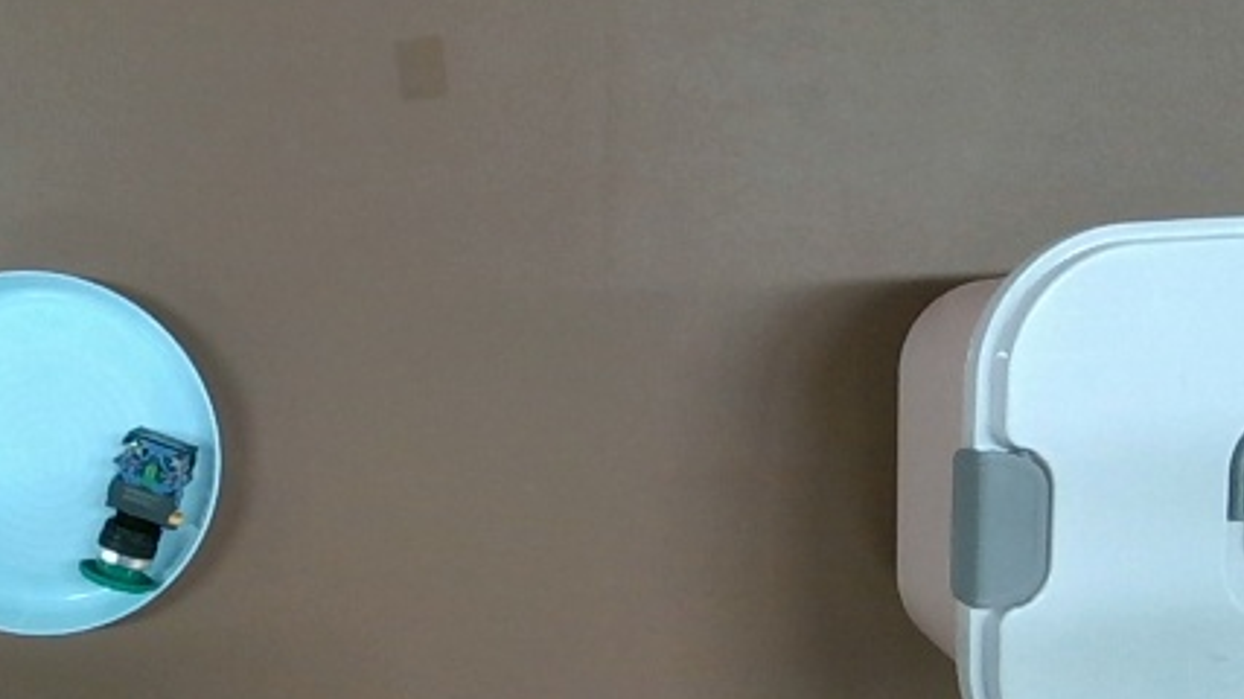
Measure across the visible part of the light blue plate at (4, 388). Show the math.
True size ≈ 18.3 cm
Edge pixels: (33, 272), (33, 633)
Size in the image = 633 − 272 = 361 px
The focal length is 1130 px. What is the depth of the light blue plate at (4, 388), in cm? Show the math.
Distance from the camera = focal length × true size ÷ size in the image = 1130 × 18.3 ÷ 361 = 57.3 cm
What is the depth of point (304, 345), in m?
0.577
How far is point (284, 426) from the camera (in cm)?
58.3
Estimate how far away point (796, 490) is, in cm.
59.6
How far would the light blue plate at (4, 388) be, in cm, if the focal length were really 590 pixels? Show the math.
Distance from the camera = focal length × true size ÷ size in the image = 590 × 18.3 ÷ 361 = 29.9 cm
